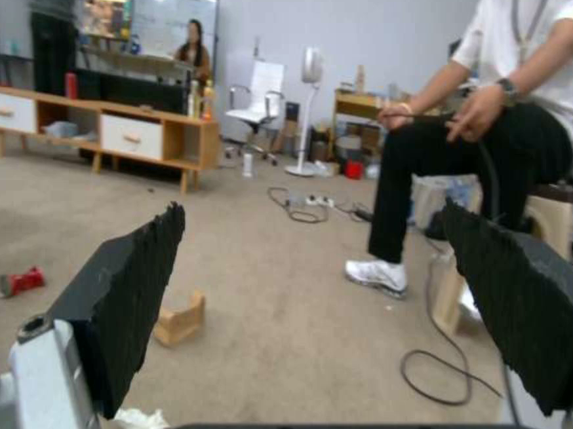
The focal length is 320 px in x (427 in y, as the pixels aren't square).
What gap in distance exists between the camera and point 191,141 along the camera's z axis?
91.90 inches

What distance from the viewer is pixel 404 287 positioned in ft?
4.309

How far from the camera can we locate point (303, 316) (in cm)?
111.4

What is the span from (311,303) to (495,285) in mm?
1131

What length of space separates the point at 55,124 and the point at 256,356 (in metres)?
2.178

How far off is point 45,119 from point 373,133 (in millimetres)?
3741

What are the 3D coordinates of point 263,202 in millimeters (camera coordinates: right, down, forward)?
(-168, -67, 2322)

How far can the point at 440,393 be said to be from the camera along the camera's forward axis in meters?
0.874

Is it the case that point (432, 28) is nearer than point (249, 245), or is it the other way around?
point (249, 245)

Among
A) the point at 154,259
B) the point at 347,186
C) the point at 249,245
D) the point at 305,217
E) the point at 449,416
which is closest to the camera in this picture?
the point at 154,259

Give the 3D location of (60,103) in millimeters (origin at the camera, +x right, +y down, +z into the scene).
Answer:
(-1544, -573, 2171)

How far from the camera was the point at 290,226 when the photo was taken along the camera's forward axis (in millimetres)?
1948

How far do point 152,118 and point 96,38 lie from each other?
74.95 inches

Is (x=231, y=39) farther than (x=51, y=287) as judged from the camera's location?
Yes

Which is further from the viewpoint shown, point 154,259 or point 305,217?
point 305,217

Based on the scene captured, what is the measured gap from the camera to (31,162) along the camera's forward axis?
2308 millimetres

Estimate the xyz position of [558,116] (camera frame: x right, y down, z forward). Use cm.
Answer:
(90.5, -24.6, 103.8)

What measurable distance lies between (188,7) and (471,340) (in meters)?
4.885

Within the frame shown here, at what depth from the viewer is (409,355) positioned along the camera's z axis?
3.311ft

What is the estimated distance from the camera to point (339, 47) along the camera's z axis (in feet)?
15.245

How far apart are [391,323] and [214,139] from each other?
1584 millimetres

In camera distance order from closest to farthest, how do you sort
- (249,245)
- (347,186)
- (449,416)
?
(449,416), (249,245), (347,186)

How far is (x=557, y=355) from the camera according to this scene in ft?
0.249
